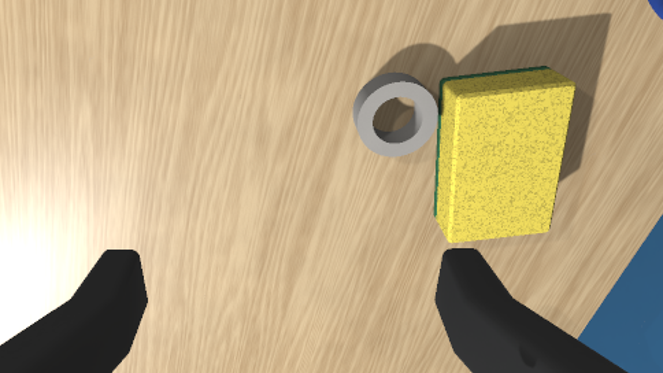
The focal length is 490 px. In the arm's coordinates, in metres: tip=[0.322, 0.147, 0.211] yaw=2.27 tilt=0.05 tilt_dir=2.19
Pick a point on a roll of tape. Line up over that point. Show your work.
Roll of tape: pixel (408, 132)
Going straight down, the gripper lands at: (273, 47)
Gap right in the image ≈ 0.088 m
Gap up in the image ≈ -0.055 m
Image right, in the arm's axes = (cos(yaw), sin(yaw)) = (cos(2.27), sin(2.27)) = (-0.644, 0.765)
Image up, in the arm's axes = (-sin(yaw), cos(yaw)) = (-0.765, -0.644)
Move = gap right × image right + gap up × image up = 0.088 × (-0.644, 0.765) + (-0.055) × (-0.765, -0.644) = (-0.015, 0.103) m
Goal = tip + move = (0.322, 0.147) + (-0.015, 0.103) = (0.307, 0.250) m
Length of the move = √((-0.015)² + 0.103²) = 0.104 m
Lined up before the move (within 0.02 m)? 0.104 ≥ 0.02, so no
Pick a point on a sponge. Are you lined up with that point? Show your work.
Sponge: pixel (500, 151)
Going straight down, the gripper lands at: (273, 47)
Gap right in the image ≈ 0.141 m
Gap up in the image ≈ -0.058 m
Image right, in the arm's axes = (cos(yaw), sin(yaw)) = (cos(2.27), sin(2.27)) = (-0.644, 0.765)
Image up, in the arm's axes = (-sin(yaw), cos(yaw)) = (-0.765, -0.644)
Move = gap right × image right + gap up × image up = 0.141 × (-0.644, 0.765) + (-0.058) × (-0.765, -0.644) = (-0.046, 0.145) m
Goal = tip + move = (0.322, 0.147) + (-0.046, 0.145) = (0.276, 0.292) m
Length of the move = √((-0.046)² + 0.145²) = 0.152 m
Lined up (within 0.02 m)? 0.152 ≥ 0.02, so no
